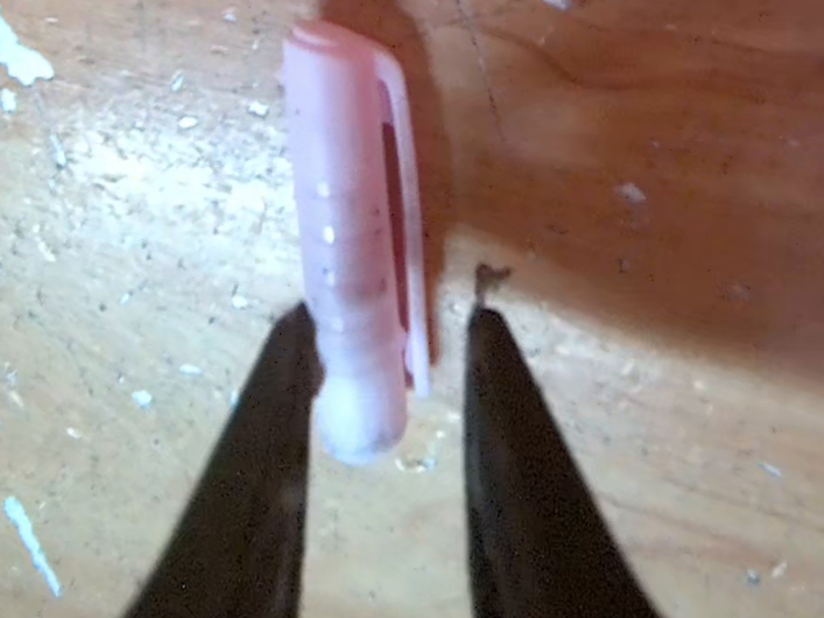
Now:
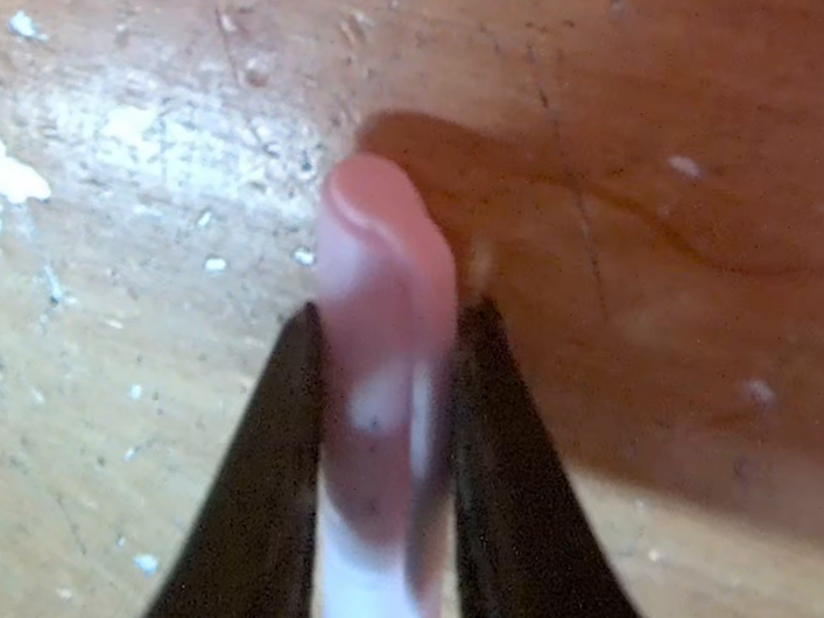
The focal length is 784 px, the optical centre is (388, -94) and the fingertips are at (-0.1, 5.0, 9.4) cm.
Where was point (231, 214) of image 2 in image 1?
[198, 78]
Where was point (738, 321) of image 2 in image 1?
[609, 132]
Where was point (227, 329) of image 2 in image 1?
[200, 179]
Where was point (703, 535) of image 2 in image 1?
[598, 328]
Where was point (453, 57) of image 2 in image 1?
out of view
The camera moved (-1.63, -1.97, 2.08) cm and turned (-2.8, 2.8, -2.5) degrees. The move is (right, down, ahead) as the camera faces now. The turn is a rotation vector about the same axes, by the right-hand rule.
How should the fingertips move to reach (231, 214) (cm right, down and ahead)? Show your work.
Match in image 1: (198, 78)
Lens distortion: small
Corrected for the turn = (198, 78) rotated by (2.8, -2.8, 2.5) degrees = (152, 31)
Disparity in y = 31 - 214 = -183 px
Pixels from centre = 31 - (-94) = 125 px
Depth = (focal length · move down - pixels from centre · move ahead) / disparity = (784 · (-1.97) - 125 · 2.08) / (-183) = (-1544.48 - 260) / (-183) = -1804.48 / (-183) = 9.9 cm
Right of the camera ≈ -2.0 cm
Down from the camera ≈ 3.6 cm
Offset = (right, down, depth) - fingertips = (-2.0, 3.6, 9.9) - (-0.1, 5.0, 9.4) = (-1.9, -1.4, 0.5) cm
Would the fingertips close on that exact spot? maybe
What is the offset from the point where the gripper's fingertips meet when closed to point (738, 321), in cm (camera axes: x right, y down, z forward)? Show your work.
Match in image 1: (609, 132)
Lens distortion: small
Corrected for the turn = (609, 132) rotated by (2.8, -2.8, 2.5) degrees = (557, 97)
Disparity in y = 97 - 321 = -224 px
Pixels from centre = 97 - (-94) = 191 px
Depth = (focal length · move down - pixels from centre · move ahead) / disparity = (784 · (-1.97) - 191 · 2.08) / (-224) = (-1544.48 - 397.28) / (-224) = -1941.76 / (-224) = 8.7 cm
Right of the camera ≈ 3.9 cm
Down from the camera ≈ 4.3 cm
Offset = (right, down, depth) - fingertips = (3.9, 4.3, 8.7) - (-0.1, 5.0, 9.4) = (4.0, -0.7, -0.7) cm
Would the fingertips close on that exact spot? maybe
